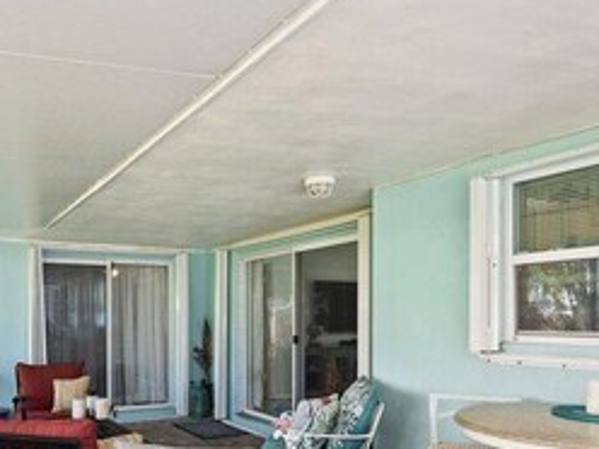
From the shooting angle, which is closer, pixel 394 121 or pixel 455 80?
pixel 455 80

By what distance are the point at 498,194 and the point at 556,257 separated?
0.49 metres

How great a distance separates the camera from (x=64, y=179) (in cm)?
350

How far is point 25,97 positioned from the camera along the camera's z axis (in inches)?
86.0

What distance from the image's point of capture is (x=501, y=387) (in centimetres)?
357

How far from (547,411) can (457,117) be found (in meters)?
1.46

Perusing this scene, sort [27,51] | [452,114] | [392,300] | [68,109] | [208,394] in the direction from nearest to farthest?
[27,51] < [68,109] < [452,114] < [392,300] < [208,394]

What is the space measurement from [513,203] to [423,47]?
73.3 inches

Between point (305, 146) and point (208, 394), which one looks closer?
point (305, 146)

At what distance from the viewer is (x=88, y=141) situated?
279 centimetres

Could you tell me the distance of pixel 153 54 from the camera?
197cm

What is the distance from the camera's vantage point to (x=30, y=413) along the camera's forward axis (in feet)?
15.2

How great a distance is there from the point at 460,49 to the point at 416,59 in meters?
0.14

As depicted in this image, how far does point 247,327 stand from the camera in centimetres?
697

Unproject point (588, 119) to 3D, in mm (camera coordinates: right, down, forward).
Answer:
(1317, -448, 3228)

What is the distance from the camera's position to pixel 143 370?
269 inches

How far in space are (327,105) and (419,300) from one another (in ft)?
6.25

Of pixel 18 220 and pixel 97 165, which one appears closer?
pixel 97 165

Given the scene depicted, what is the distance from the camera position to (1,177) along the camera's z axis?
11.0 ft

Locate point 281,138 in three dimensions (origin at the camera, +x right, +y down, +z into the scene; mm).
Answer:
(-139, -420, 3104)

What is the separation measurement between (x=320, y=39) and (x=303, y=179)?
1.98 meters

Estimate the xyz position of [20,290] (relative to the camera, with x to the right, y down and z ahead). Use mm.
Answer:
(-3276, 751, 5960)

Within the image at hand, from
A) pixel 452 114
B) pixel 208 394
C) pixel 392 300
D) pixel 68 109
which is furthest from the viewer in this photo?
pixel 208 394
